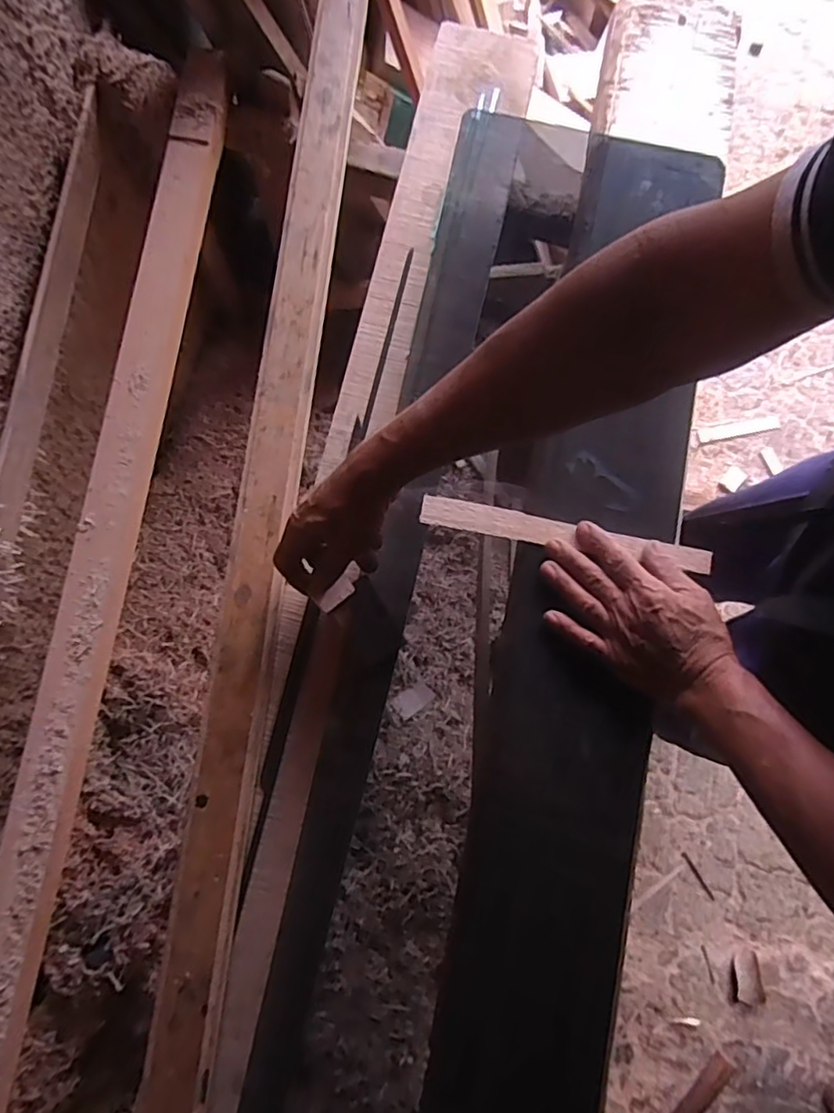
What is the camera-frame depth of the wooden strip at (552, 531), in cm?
54.9
